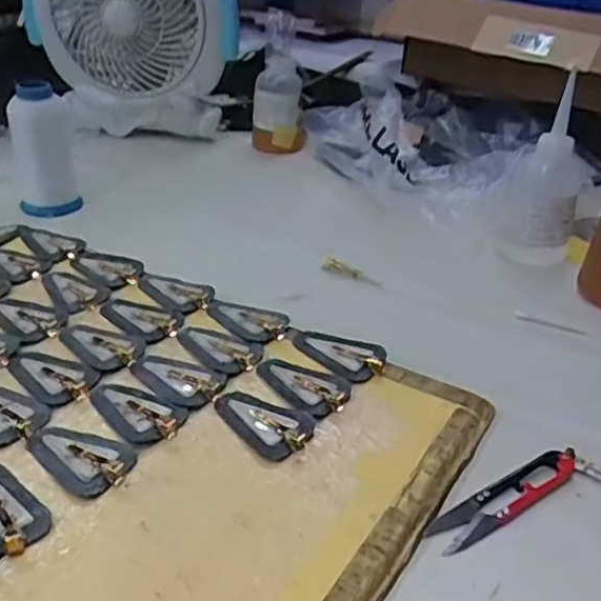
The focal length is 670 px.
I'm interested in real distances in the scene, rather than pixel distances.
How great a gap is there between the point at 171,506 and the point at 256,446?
0.062 metres

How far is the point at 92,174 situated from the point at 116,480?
455mm

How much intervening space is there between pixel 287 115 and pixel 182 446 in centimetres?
52.8

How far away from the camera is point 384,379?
454mm

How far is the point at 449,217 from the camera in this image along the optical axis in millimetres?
690

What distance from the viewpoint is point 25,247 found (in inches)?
23.23

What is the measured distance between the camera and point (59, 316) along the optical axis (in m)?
0.509

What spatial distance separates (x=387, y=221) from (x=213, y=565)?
1.371 ft

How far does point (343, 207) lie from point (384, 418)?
33.1 centimetres

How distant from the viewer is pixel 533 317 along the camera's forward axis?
0.552 metres

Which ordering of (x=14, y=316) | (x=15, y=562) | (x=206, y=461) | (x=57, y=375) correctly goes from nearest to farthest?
(x=15, y=562) → (x=206, y=461) → (x=57, y=375) → (x=14, y=316)

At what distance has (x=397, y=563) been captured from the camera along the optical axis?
0.333m

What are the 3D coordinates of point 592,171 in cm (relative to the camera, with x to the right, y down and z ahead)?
(35.4, -15.7, 81.8)

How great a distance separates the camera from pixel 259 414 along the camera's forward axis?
1.362ft

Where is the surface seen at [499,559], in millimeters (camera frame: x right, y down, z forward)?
(102, 133, 343)

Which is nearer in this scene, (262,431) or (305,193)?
(262,431)

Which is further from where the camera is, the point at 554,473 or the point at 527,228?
the point at 527,228

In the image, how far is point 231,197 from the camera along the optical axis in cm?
76.6

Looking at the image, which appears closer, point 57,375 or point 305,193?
point 57,375

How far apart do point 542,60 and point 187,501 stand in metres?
0.698

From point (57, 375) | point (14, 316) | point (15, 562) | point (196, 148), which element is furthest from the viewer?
point (196, 148)

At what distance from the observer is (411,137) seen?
847mm

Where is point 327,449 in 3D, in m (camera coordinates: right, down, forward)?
(0.016, 0.087, 0.393)
